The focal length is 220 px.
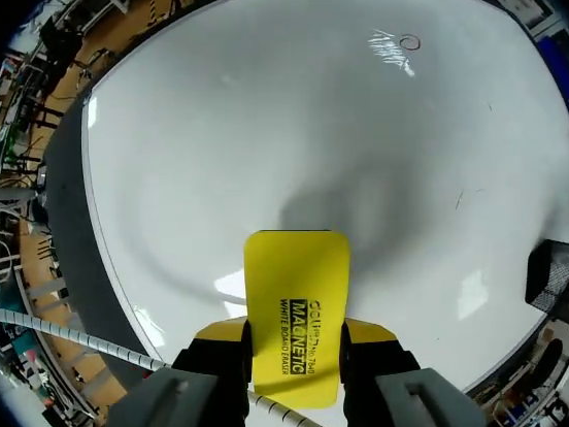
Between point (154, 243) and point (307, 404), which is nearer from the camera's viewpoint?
point (307, 404)

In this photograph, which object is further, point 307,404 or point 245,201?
point 245,201

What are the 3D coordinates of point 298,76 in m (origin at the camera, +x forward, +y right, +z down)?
(0.151, 0.010, -0.111)

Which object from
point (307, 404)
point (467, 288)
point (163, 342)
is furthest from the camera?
point (163, 342)

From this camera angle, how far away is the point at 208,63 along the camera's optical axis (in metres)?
0.159

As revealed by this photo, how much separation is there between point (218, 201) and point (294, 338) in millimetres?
110

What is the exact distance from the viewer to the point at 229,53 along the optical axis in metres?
0.156

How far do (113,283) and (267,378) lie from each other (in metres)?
0.196

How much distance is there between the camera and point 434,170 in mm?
142

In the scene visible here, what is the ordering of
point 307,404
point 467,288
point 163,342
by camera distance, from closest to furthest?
point 307,404, point 467,288, point 163,342

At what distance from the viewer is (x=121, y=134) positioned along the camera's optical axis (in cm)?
16.9

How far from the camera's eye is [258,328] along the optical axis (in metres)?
0.095

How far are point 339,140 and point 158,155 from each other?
0.152 meters

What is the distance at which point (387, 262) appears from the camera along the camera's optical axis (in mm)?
148

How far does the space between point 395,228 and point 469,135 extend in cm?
12.2

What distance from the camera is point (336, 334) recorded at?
0.303 feet

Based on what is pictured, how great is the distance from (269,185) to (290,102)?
0.067 meters

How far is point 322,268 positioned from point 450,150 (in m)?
0.154

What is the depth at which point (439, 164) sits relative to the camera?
14.1 cm

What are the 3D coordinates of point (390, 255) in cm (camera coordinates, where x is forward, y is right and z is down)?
(14.7, 7.9, 3.1)

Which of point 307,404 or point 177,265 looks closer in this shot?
point 307,404

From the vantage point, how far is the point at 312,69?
0.150 m

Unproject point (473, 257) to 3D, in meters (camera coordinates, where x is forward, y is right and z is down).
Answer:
(0.138, 0.171, 0.037)
